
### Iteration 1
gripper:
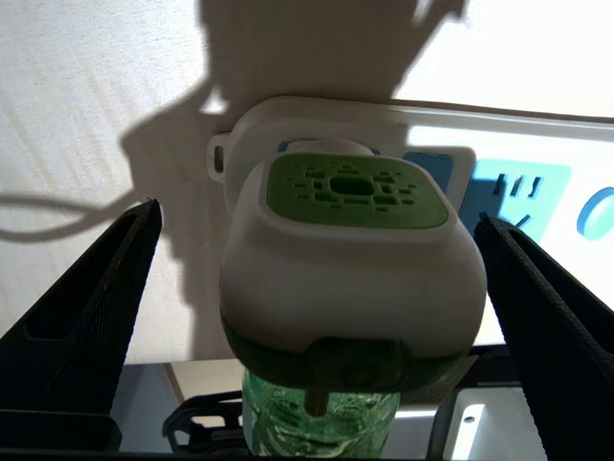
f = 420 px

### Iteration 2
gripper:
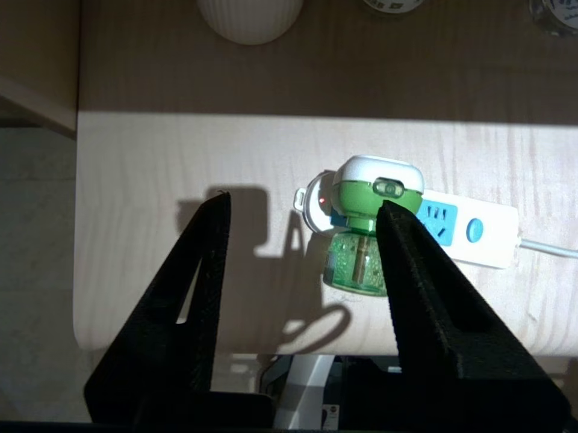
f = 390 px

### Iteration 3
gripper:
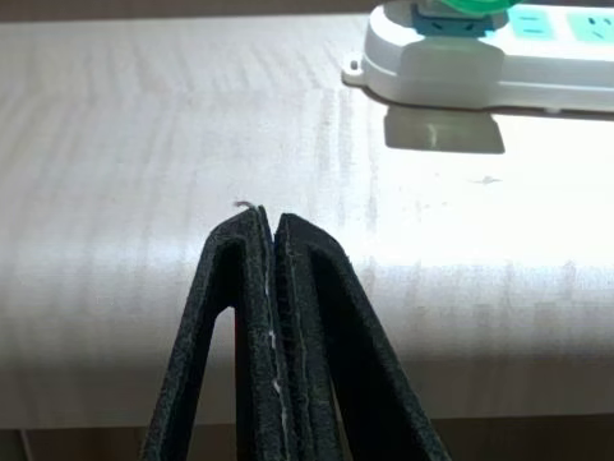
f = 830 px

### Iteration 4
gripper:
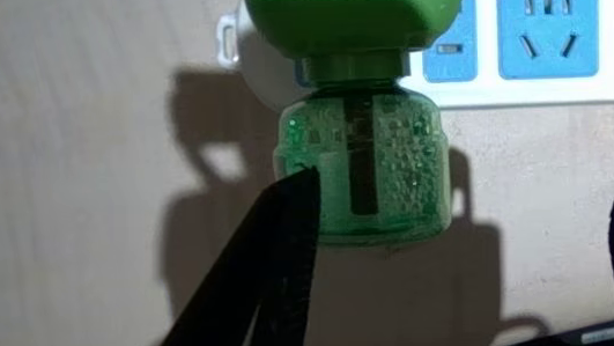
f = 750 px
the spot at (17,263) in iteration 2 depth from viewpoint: 107.4 cm.
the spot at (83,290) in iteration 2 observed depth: 32.2 cm.
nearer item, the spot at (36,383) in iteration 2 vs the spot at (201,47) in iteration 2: The spot at (201,47) in iteration 2.
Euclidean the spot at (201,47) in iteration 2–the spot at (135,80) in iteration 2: 6.3 cm.
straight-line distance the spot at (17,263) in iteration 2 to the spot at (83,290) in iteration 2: 96.7 cm.
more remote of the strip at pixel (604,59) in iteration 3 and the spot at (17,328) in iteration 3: The strip at pixel (604,59) in iteration 3.
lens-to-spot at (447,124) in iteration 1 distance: 13.9 cm.
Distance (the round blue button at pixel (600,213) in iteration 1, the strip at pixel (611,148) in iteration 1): 2.4 cm.
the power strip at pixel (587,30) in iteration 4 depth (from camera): 24.3 cm.
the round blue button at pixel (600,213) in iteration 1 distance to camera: 15.4 cm.
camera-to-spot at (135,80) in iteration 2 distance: 32.8 cm.
